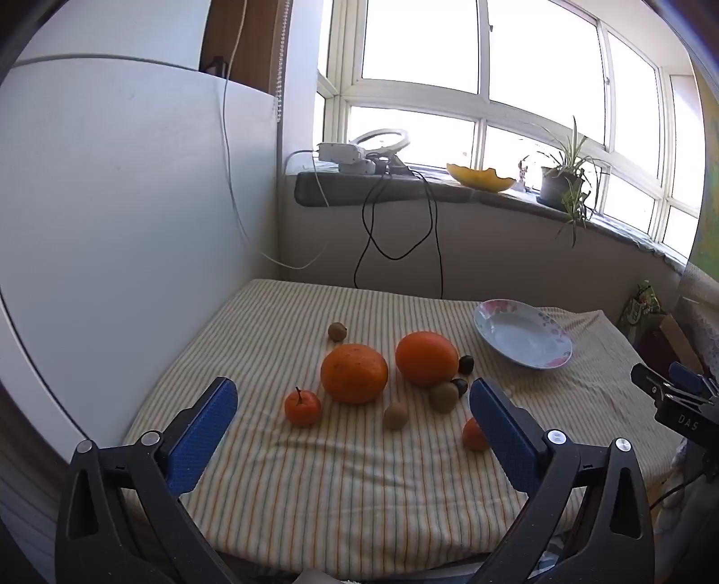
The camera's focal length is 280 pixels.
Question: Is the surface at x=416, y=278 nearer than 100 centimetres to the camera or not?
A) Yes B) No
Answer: A

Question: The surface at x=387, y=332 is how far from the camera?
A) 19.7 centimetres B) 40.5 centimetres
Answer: B

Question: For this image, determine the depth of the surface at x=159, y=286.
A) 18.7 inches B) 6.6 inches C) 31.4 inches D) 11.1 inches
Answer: D

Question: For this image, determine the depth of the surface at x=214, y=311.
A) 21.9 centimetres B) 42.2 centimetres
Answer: B

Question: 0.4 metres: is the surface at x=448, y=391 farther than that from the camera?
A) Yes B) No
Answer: B

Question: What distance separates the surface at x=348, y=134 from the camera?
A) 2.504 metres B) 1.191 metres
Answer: B

